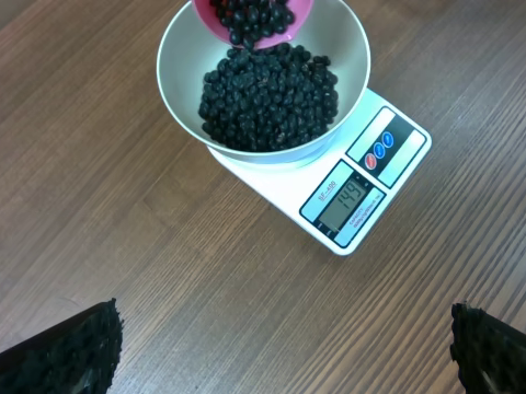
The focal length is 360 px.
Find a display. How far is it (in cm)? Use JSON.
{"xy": [340, 208], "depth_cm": 33.1}
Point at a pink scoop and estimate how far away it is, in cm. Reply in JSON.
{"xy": [208, 18], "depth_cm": 31.1}
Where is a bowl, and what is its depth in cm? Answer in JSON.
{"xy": [332, 37], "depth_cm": 32.1}
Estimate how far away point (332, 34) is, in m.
0.318
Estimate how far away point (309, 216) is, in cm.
32.8
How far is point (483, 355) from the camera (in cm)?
8.4
